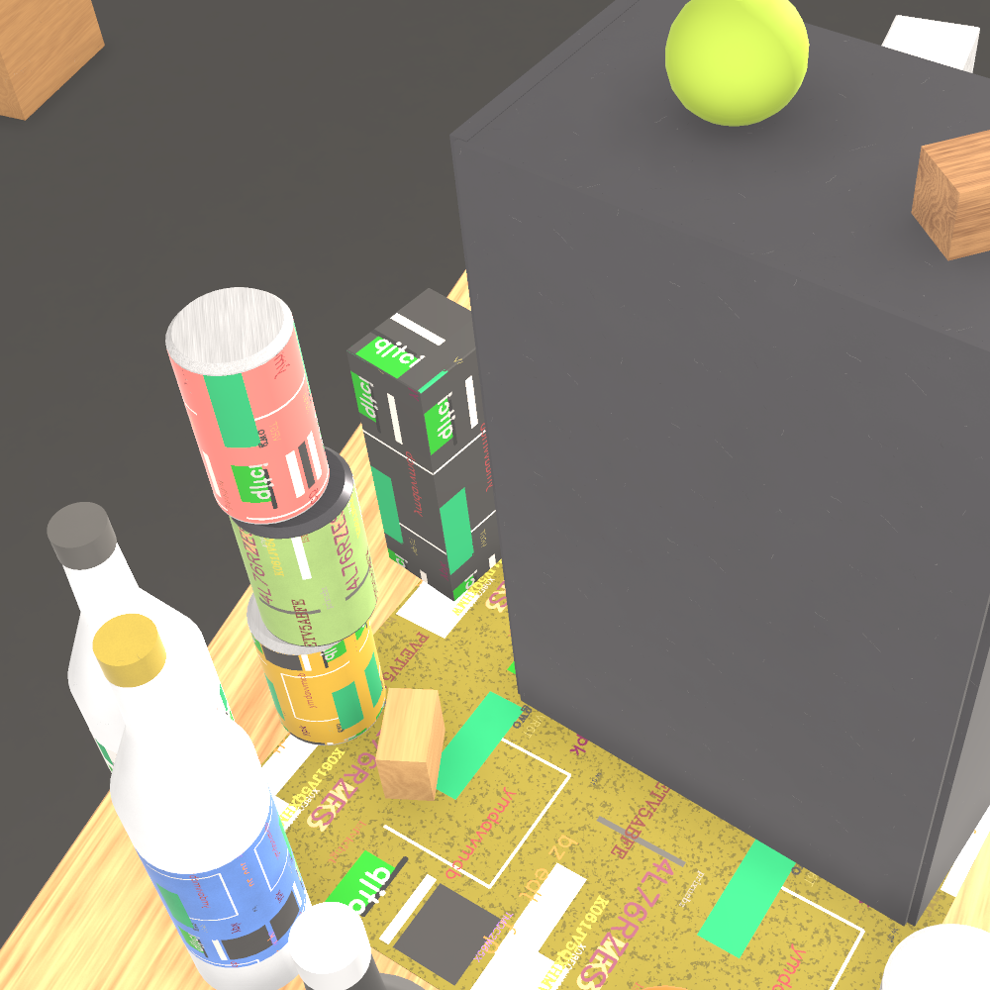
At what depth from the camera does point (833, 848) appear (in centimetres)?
88.4

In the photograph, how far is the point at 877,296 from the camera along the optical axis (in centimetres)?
59.7

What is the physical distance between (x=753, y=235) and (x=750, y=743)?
34.7 centimetres

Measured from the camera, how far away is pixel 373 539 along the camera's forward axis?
1.127 m

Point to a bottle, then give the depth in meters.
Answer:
(200, 817), 0.754 meters

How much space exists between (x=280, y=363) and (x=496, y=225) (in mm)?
139

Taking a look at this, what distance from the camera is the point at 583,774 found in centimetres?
97.7

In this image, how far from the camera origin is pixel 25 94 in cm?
313.6

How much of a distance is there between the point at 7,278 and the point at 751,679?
7.550ft

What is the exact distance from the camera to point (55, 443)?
2.509 m

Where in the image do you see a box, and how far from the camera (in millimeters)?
[429, 442], 959 millimeters

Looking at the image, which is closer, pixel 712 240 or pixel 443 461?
pixel 712 240

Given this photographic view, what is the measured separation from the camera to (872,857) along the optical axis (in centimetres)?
86.3

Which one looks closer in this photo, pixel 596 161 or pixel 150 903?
pixel 596 161

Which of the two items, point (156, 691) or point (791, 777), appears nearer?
point (156, 691)

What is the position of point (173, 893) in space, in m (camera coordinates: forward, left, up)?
(0.805, 0.170, -0.211)

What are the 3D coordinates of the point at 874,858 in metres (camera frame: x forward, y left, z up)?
(0.862, -0.215, -0.206)

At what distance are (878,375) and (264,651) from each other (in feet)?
1.522

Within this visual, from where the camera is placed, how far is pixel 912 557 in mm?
675
